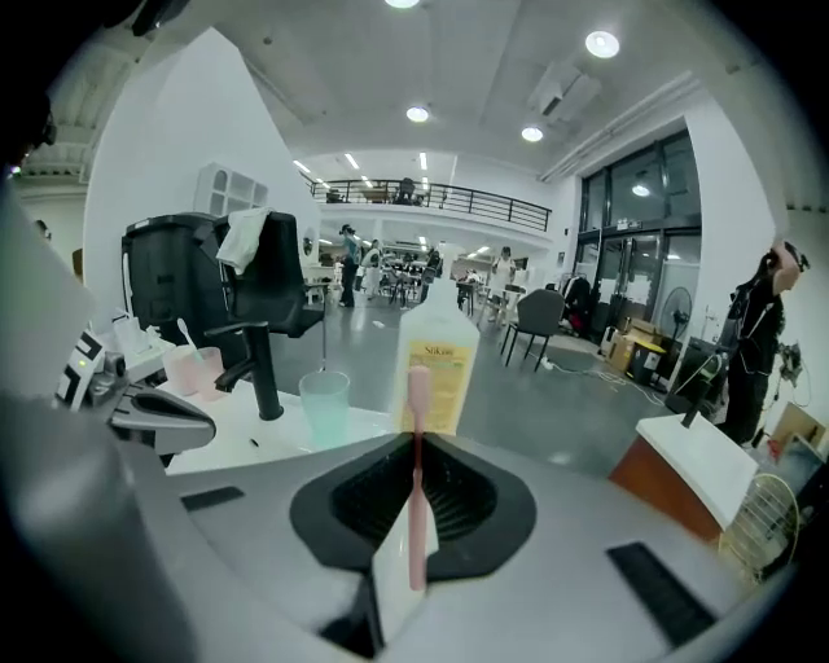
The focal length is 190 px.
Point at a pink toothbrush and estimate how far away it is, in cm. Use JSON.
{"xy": [419, 465], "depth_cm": 10.2}
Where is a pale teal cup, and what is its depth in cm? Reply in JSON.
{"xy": [324, 404], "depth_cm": 25.5}
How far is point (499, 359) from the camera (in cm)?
215.0
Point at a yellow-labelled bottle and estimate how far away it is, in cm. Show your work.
Pixel: (438, 363)
Edge pixels: (397, 351), (474, 360)
Apparent size = sqrt((474 - 397)^2 + (360 - 351)^2) = 78 px
Physical size: about 9.1 cm
Distance = focal length * physical size / apparent size = 190 * 9.1 / 78 = 22.2 cm
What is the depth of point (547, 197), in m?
4.625
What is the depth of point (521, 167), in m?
4.366
